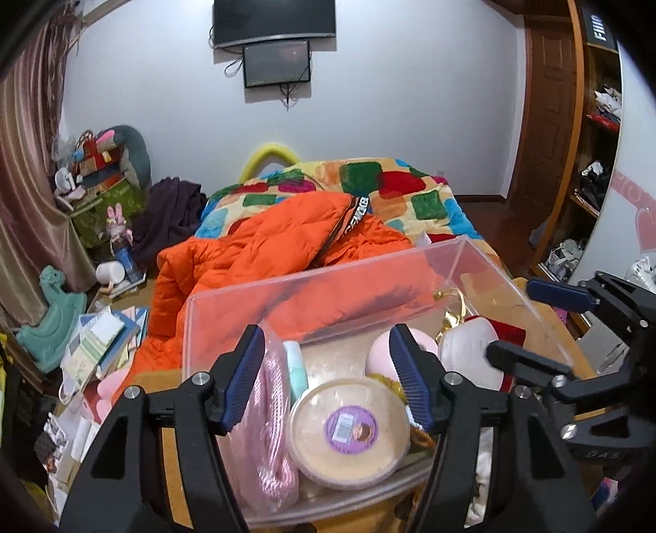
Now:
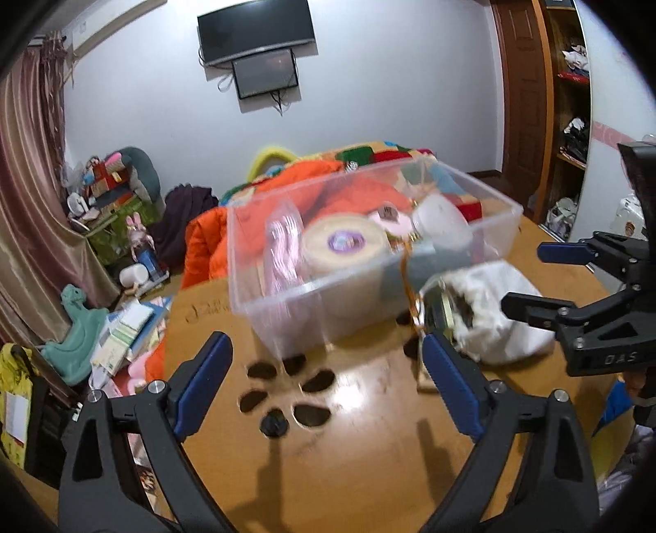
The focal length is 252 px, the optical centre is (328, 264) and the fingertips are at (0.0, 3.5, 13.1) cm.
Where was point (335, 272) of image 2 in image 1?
[333, 496]
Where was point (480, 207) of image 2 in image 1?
[524, 337]
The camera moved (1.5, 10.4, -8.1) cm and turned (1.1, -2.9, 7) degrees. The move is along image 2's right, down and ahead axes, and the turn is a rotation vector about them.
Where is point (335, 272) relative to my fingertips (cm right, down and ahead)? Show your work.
Match in image 1: (333, 496)
Lens distortion: too large to triangulate
Estimated depth ≈ 16.7 cm
Right of the camera = (x - centre x) × depth / focal length = (335 - 328) × 16.7 / 252 = 0.5 cm
Down from the camera = (y - centre y) × depth / focal length = (272 - 264) × 16.7 / 252 = 0.5 cm
Offset = (right, down, depth) - fingertips = (0.5, 0.5, 16.7) - (0.0, 3.5, 13.1) = (0.5, -3.0, 3.6) cm
Would closing now pinch that exact spot? no
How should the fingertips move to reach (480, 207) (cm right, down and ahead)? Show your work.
Match in image 1: (524, 337)
Lens distortion: too large to triangulate
Estimated depth ≈ 23.0 cm
Right of the camera ≈ 16.3 cm
Down from the camera ≈ -6.1 cm
Offset = (right, down, depth) - fingertips = (16.3, -6.1, 23.0) - (0.0, 3.5, 13.1) = (16.3, -9.6, 9.9) cm
Would closing now pinch that exact spot? no
